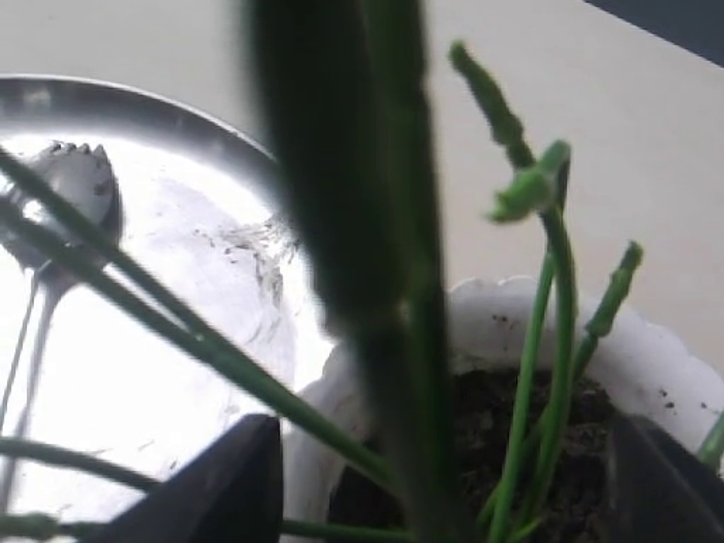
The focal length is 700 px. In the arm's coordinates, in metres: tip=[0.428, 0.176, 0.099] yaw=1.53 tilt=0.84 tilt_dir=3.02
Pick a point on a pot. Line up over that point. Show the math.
Pot: pixel (642, 365)
Going straight down, the gripper lands at: (413, 528)
Gap right in the picture ≈ 0.058 m
Gap up in the picture ≈ 0.040 m
Picture right, in the arm's axes = (cos(yaw), sin(yaw)) = (cos(1.53), sin(1.53)) = (0.041, 0.999)
Picture up, in the arm's axes = (-sin(yaw), cos(yaw)) = (-0.999, 0.041)
Move = gap right × picture right + gap up × picture up = 0.058 × (0.041, 0.999) + 0.040 × (-0.999, 0.041) = (-0.038, 0.060) m
New position = tip + move = (0.428, 0.176) + (-0.038, 0.060) = (0.390, 0.236) m
Length of the move = √((-0.038)² + 0.060²) = 0.071 m
Lined up before the move (within 0.02 m)? 0.071 ≥ 0.02, so no
